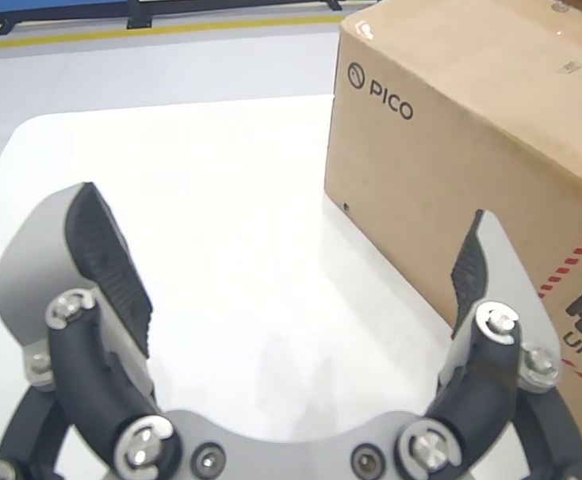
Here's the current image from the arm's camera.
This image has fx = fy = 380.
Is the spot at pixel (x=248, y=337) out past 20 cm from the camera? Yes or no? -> yes
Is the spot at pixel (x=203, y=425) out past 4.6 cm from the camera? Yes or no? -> yes
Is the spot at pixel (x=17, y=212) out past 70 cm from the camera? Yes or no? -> no
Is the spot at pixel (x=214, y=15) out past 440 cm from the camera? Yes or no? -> no
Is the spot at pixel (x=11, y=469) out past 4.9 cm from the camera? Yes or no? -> yes
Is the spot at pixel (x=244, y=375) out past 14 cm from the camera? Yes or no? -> yes
